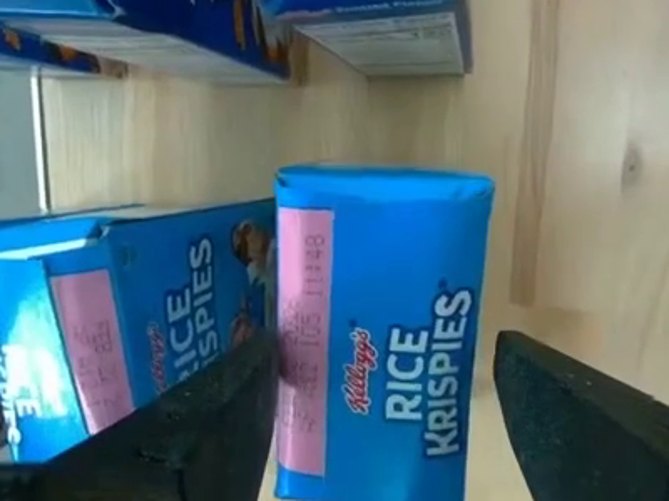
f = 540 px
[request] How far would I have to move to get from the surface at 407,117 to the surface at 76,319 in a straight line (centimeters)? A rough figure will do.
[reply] Around 15 cm, point to point.
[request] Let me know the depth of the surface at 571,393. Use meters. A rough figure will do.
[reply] The camera is 0.08 m from the surface at 571,393.
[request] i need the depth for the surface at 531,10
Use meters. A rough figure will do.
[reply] 0.24 m from the camera.
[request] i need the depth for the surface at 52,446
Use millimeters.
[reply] Somewhere near 128 mm.
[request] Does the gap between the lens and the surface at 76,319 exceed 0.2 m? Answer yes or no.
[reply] No.
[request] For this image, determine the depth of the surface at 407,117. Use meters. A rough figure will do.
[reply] It's 0.22 m away.
